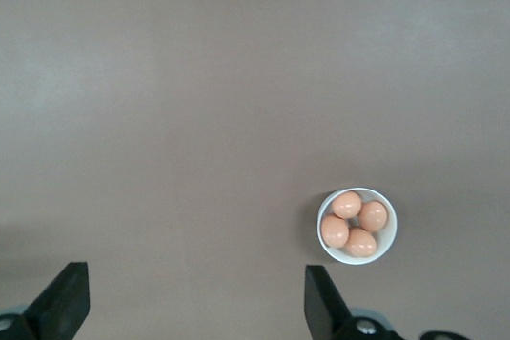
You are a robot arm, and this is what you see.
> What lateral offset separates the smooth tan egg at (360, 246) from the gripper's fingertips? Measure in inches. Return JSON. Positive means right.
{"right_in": 8.5}
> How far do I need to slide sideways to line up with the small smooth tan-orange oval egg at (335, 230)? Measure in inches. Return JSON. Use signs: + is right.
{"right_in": 7.0}
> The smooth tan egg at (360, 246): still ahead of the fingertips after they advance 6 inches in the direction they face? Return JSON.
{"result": true}
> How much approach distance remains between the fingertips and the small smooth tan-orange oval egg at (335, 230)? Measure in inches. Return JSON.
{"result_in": 14.5}
